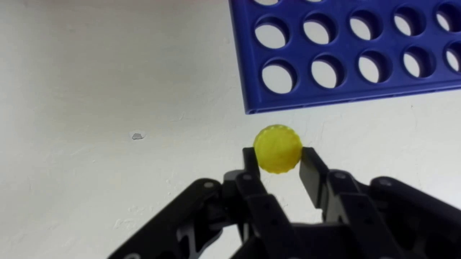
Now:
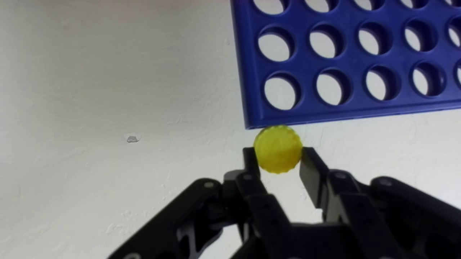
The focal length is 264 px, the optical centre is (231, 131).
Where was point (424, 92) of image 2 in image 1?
[416, 74]
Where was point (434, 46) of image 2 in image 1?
[423, 30]
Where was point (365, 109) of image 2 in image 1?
[359, 91]
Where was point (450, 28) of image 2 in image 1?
[438, 14]
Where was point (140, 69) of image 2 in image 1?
[143, 69]
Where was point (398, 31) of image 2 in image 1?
[388, 17]
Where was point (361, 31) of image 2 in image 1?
[352, 19]
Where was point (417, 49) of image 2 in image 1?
[408, 34]
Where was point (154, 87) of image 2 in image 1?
[157, 86]
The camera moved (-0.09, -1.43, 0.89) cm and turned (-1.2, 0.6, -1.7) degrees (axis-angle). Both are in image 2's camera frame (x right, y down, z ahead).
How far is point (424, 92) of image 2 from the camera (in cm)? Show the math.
In image 1: (416, 74)
Lens distortion: small
Without the rotation = (416, 74) rotated by (1.2, -0.6, 1.7) degrees = (414, 74)
Shift in y = 74 − 92 = -18 px
Pixels from centre = 74 − 131 = -57 px
Depth = (focal length × move down − pixels from centre × move ahead) ÷ shift = (264 × (-1.43) − (-57) × 0.89) ÷ (-18) = (-377.52 − (-50.73)) ÷ (-18) = -326.79 ÷ (-18) = 18.2 cm
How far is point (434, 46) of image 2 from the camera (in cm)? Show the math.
In image 1: (423, 30)
Lens distortion: small
Without the rotation = (423, 30) rotated by (1.2, -0.6, 1.7) degrees = (423, 30)
Shift in y = 30 − 46 = -16 px
Pixels from centre = 30 − 131 = -101 px
Depth = (focal length × move down − pixels from centre × move ahead) ÷ shift = (264 × (-1.43) − (-101) × 0.89) ÷ (-16) = (-377.52 − (-89.89)) ÷ (-16) = -287.63 ÷ (-16) = 18.0 cm
